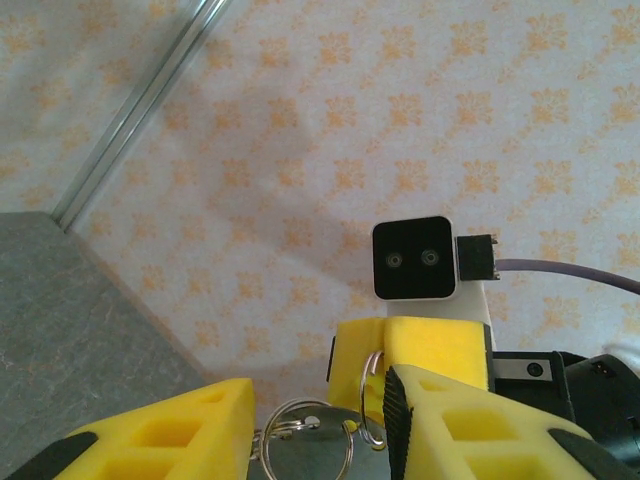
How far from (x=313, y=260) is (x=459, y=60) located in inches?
14.09

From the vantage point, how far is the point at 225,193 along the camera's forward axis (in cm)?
65.5

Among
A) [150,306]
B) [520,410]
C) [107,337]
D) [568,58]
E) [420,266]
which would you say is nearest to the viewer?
[520,410]

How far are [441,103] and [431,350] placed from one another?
0.52m

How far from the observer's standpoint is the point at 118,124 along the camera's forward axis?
25.86 inches

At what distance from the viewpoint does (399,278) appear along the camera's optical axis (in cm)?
19.6

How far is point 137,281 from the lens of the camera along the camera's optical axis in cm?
71.7

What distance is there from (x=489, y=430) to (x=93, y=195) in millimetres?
779

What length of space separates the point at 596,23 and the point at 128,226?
76.8 cm

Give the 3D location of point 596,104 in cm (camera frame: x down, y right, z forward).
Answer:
(-17.7, 36.5, 50.5)

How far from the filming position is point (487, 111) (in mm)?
540

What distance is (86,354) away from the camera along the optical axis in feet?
1.74

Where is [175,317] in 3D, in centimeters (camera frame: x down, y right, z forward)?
(13.8, -25.1, 70.5)

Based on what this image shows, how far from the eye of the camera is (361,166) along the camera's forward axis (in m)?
0.59

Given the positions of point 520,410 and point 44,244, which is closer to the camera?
point 520,410

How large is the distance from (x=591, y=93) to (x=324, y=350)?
0.52m

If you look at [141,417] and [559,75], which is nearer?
[141,417]

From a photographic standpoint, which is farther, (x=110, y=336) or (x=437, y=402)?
(x=110, y=336)

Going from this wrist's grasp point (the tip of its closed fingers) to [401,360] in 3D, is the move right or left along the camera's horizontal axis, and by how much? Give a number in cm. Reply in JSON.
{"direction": "right", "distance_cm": 2.2}

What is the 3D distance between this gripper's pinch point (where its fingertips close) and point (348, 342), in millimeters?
35

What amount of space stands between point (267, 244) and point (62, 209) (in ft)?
1.27

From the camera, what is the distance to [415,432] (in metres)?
0.07

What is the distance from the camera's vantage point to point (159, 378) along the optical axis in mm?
587

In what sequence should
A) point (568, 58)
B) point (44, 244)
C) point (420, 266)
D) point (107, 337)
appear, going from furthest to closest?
point (44, 244)
point (107, 337)
point (568, 58)
point (420, 266)

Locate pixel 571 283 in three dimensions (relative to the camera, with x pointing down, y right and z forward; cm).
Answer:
(5.9, 35.4, 53.8)

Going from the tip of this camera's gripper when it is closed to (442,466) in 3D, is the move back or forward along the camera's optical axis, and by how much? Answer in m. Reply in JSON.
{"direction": "back", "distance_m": 0.039}

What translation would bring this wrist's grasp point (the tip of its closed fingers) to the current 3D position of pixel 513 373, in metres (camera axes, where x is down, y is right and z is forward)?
(0.023, 0.085, 0.076)
